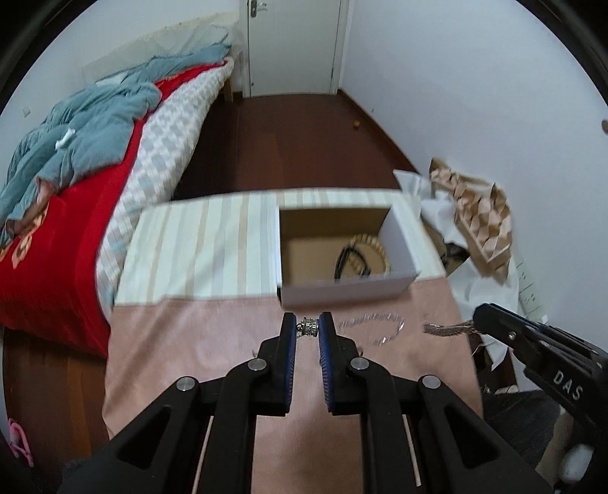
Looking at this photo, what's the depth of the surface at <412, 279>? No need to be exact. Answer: 0.29m
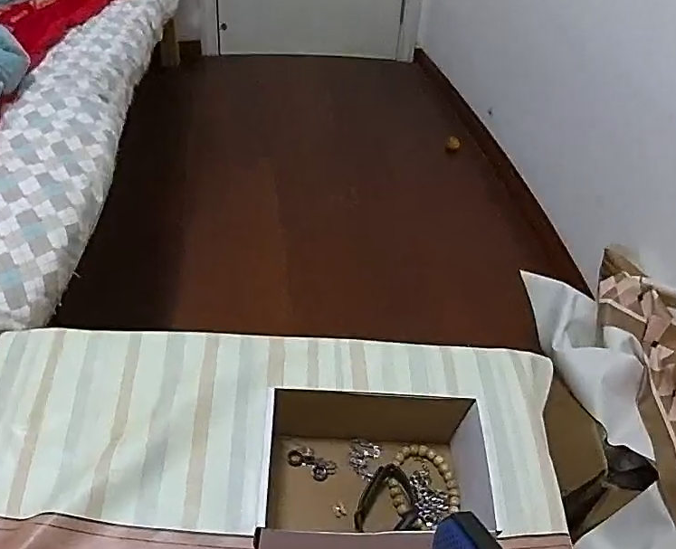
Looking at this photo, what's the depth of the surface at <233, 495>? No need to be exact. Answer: 0.43m
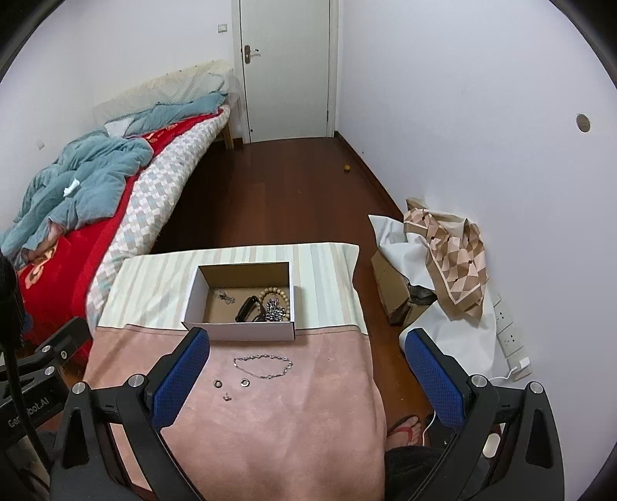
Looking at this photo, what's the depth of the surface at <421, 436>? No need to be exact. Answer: 0.56m
